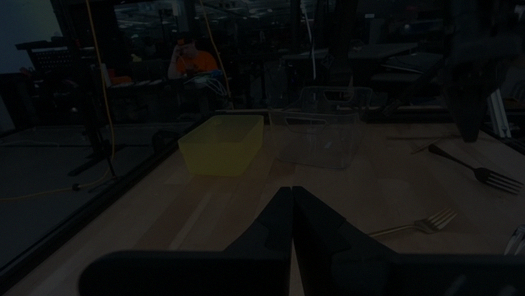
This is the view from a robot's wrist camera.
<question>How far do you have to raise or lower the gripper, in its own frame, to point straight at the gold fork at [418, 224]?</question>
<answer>14.7 cm down.</answer>
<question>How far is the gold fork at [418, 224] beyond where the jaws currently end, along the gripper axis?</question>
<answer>18.9 cm.</answer>
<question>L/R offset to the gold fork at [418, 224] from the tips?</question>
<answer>18.6 cm right.</answer>
